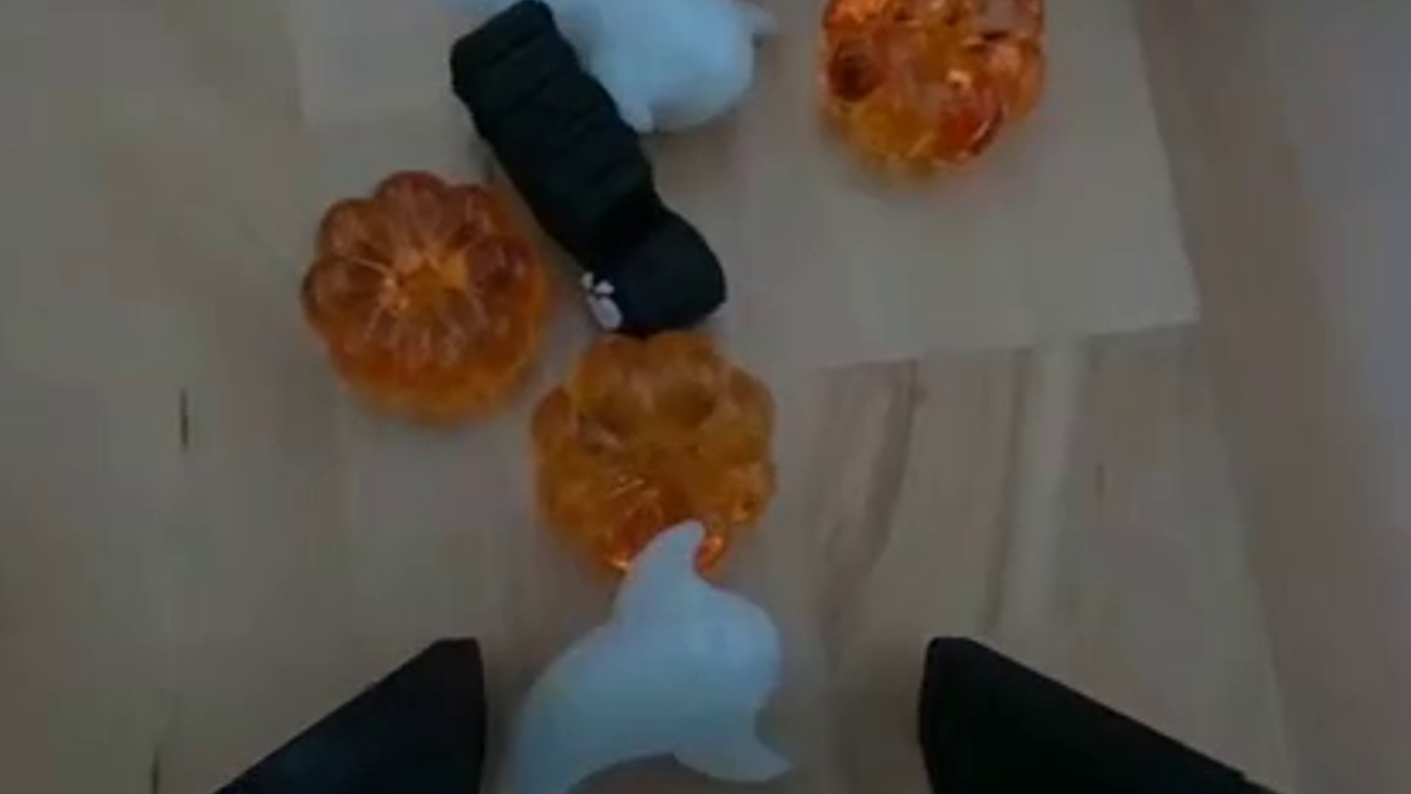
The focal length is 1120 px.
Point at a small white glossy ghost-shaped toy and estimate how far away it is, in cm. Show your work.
Pixel: (645, 690)
Endpoints: (520, 707), (777, 638)
Span in pixels = sqrt((777 - 520)**2 + (707 - 638)**2) = 266 px
Actual span ~ 2.5 cm
Distance from the camera = focal length * actual span / span in pixels = 1120 * 2.5 / 266 = 10.5 cm
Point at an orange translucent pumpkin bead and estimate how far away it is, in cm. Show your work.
Pixel: (656, 441)
Endpoints: (536, 457), (772, 448)
Span in pixels = sqrt((772 - 536)**2 + (457 - 448)**2) = 236 px
Actual span ~ 2.2 cm
Distance from the camera = focal length * actual span / span in pixels = 1120 * 2.2 / 236 = 10.4 cm
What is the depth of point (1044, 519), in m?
0.113
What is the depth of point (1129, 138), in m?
0.119
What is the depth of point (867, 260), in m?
0.116
